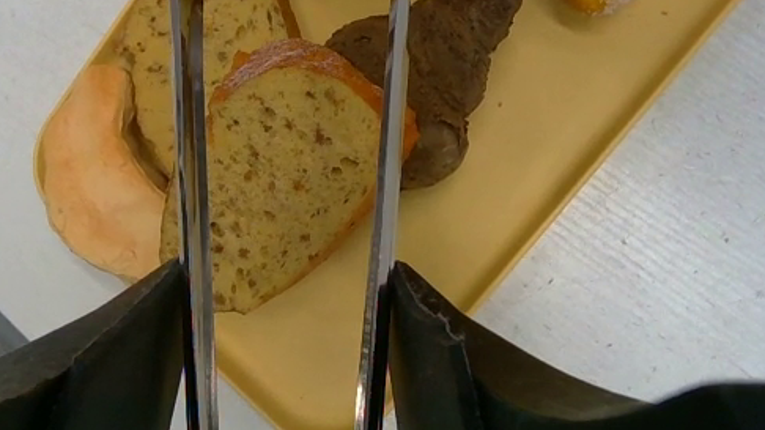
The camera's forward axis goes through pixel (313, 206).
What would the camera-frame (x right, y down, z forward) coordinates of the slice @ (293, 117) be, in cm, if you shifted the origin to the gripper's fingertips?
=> (-0.1, -4.8, 6.9)
